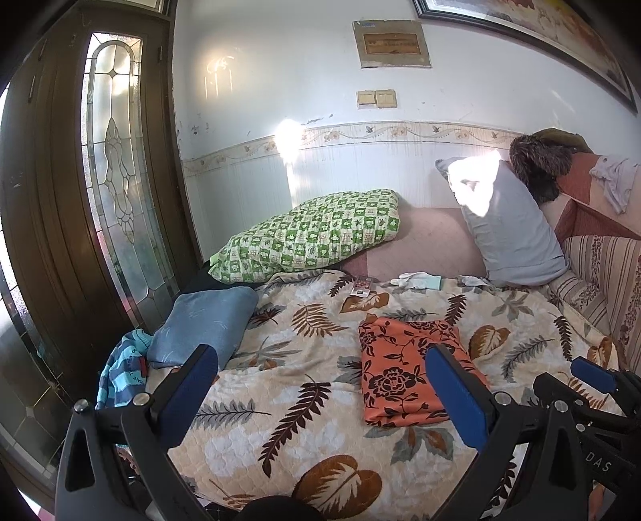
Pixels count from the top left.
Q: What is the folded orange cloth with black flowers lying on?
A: the bedspread
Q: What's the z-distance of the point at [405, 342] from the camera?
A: roughly 18.8 in
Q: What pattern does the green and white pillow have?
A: It has a checked pattern with small motifs in the squares.
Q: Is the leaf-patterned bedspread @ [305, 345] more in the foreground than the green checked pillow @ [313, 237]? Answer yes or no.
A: yes
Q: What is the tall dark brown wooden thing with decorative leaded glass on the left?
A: a door
